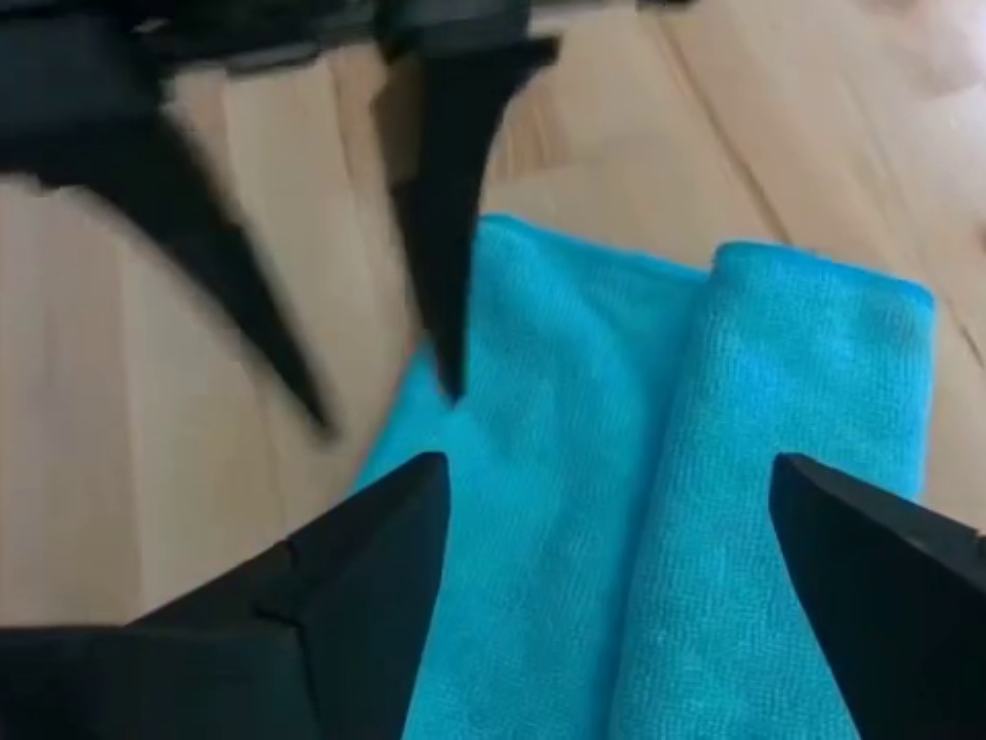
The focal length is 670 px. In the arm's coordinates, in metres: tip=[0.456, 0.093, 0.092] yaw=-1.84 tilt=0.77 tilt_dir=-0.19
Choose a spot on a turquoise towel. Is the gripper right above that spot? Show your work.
Turquoise towel: pixel (662, 371)
Spot straight below the gripper: (630, 561)
Error right in the image ≈ 0.013 m
Error up in the image ≈ 0.063 m
Image right, in the arm's axes = (cos(yaw), sin(yaw)) = (cos(-1.84), sin(-1.84)) = (-0.266, -0.964)
Image up, in the arm's axes = (-sin(yaw), cos(yaw)) = (0.964, -0.266)
Move = error right · image right + error up · image up = 0.013 · (-0.266, -0.964) + 0.063 · (0.964, -0.266) = (0.057, -0.029) m
Goal = tip + move = (0.456, 0.093) + (0.057, -0.029) = (0.513, 0.064) m
Length of the move = √(0.057² + (-0.029)²) = 0.064 m
Lined up (within 0.02 m)? 0.064 ≥ 0.02, so no
